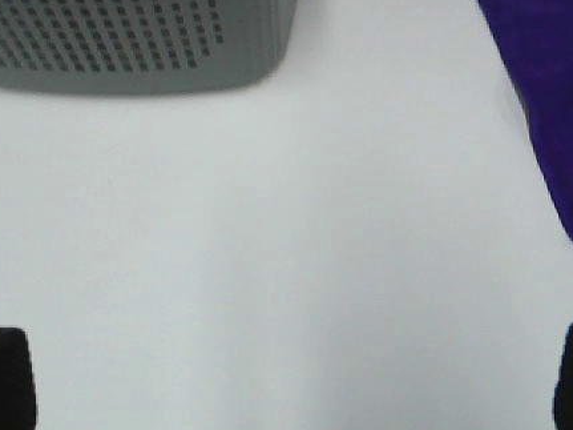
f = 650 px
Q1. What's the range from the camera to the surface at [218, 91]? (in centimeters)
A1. about 45.4 centimeters

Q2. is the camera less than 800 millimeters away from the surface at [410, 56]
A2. yes

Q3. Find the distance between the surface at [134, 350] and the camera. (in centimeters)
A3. about 36.9 centimeters

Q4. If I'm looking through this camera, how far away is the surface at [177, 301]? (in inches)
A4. about 15.0 inches

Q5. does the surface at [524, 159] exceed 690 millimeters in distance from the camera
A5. no

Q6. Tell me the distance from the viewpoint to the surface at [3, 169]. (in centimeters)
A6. about 43.4 centimeters

